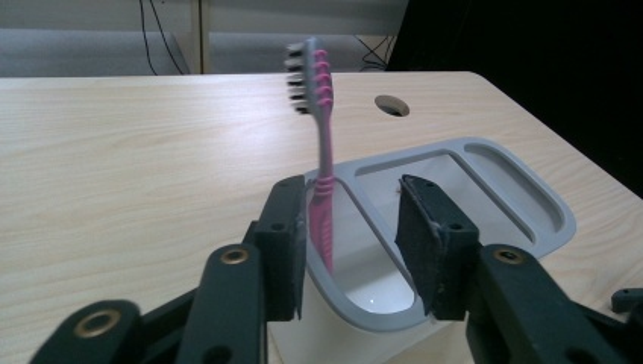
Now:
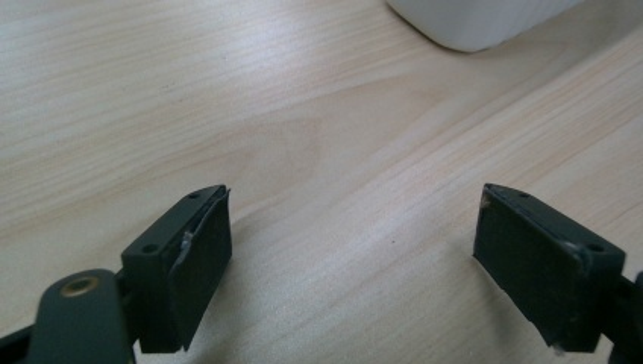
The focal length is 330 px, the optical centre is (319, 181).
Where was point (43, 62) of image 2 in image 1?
out of view
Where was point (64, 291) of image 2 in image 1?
on the gripper
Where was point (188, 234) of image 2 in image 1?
on the gripper
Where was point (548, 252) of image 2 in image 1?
on the gripper
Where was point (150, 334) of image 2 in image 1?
on the gripper
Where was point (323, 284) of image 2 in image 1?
out of view
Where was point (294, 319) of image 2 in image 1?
out of view
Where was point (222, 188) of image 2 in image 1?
on the gripper
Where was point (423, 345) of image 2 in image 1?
out of view
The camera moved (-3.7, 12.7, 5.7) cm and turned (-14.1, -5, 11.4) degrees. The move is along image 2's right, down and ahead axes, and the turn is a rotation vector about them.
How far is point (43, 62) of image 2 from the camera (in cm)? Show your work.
In image 1: out of view, so can't triangulate
Estimated depth ≈ 14.4 cm
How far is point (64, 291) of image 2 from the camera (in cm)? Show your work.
In image 1: it moves with the camera, so can't triangulate
Estimated depth ≈ 5.9 cm
